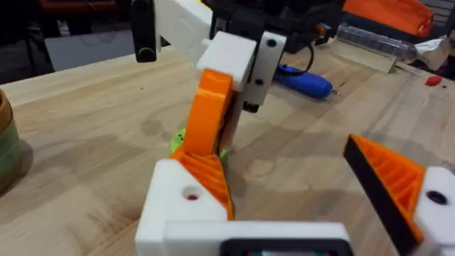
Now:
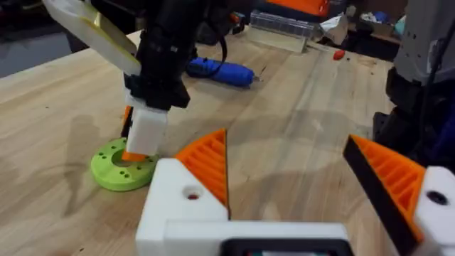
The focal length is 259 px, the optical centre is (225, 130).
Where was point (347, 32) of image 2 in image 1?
[447, 57]
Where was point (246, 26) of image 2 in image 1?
[330, 38]
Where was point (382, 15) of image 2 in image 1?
out of view
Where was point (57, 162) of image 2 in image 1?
[143, 135]
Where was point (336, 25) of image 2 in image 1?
[435, 49]
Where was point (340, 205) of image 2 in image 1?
hidden
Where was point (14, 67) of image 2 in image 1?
[115, 52]
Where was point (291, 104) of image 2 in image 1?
[367, 123]
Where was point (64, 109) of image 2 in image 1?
[154, 92]
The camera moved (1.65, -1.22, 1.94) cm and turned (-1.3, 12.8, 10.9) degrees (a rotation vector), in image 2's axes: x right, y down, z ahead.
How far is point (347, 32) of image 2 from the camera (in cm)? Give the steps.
In image 1: (447, 57)
Lens distortion: small
With the camera's turn undone = (447, 57) rotated by (1.3, -12.8, -10.9) degrees = (348, 31)
Shift in x = 348 − 347 = 1 px, too small to triangulate
Depth by eye ≈ 166.0 cm
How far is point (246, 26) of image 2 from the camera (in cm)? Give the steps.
In image 1: (330, 38)
Lens distortion: small
With the camera's turn undone = (330, 38) rotated by (1.3, -12.8, -10.9) degrees = (250, 24)
Shift in x = 250 − 246 = 4 px, too small to triangulate
Depth by eye ≈ 96.6 cm
